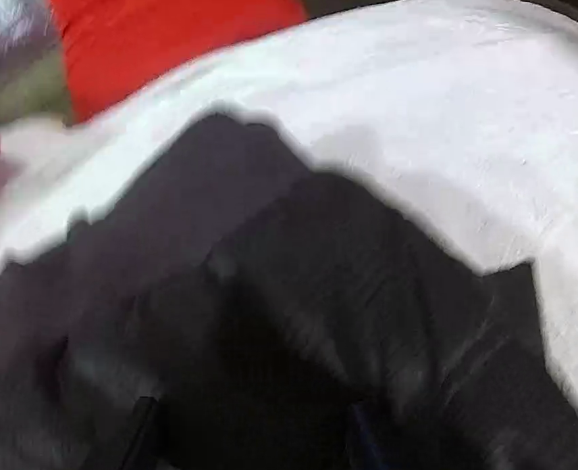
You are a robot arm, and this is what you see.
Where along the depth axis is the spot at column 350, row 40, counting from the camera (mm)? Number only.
414

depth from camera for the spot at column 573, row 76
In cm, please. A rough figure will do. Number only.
26

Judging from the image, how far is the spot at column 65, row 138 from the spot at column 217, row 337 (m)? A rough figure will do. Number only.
0.47

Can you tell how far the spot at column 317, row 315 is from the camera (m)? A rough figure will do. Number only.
0.13

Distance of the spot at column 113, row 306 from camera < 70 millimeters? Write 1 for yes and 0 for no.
0

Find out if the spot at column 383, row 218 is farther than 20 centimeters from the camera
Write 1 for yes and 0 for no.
0

